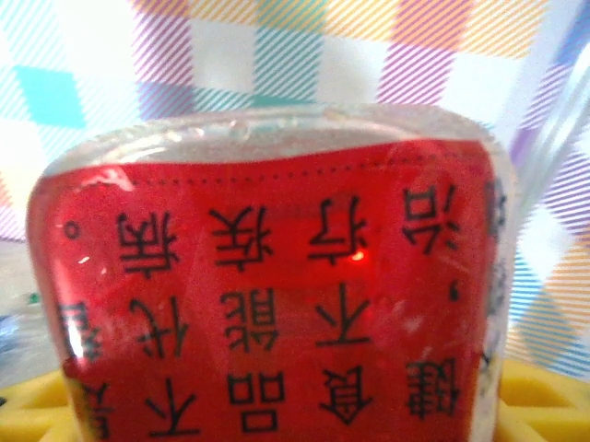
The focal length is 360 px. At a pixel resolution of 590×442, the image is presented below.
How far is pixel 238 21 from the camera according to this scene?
1.524ft

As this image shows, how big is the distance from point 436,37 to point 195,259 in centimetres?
51.4

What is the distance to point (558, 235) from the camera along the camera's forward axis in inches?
19.72

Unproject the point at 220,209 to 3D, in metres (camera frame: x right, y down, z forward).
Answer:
(-0.010, -0.002, 0.052)

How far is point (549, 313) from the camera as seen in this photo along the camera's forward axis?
50.1 cm

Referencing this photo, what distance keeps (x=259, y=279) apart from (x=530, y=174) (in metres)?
0.61

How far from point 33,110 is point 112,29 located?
195 millimetres

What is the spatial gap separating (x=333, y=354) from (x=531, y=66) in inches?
22.39

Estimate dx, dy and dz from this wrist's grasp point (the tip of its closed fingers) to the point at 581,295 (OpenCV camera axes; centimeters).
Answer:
(36.4, 5.7, 35.9)

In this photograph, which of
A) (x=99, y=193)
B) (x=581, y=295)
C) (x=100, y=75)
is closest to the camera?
(x=99, y=193)

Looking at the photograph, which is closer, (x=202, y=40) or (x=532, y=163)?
(x=202, y=40)

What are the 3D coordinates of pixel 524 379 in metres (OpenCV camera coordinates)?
(0.043, 0.029, 0.067)

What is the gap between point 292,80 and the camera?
1.652 feet

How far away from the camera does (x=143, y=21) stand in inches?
18.55

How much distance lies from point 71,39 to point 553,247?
2.395 feet

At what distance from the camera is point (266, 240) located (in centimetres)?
5.3

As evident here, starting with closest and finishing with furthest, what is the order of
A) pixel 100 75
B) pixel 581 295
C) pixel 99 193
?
1. pixel 99 193
2. pixel 581 295
3. pixel 100 75

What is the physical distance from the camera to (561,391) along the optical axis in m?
0.06

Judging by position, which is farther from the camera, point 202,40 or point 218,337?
point 202,40

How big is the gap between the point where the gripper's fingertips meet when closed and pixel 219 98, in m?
0.49

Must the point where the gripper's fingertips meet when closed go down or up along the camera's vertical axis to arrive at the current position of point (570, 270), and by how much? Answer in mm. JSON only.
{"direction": "down", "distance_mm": 28}

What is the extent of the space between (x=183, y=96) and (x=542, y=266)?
22.87 inches

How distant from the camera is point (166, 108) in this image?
1.767 feet

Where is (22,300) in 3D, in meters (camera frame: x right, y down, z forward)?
(-0.407, 0.119, 0.544)

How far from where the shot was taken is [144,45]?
0.49 m

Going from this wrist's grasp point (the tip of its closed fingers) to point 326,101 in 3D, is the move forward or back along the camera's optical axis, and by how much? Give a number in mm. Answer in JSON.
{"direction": "forward", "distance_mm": 424}

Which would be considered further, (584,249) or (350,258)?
(584,249)
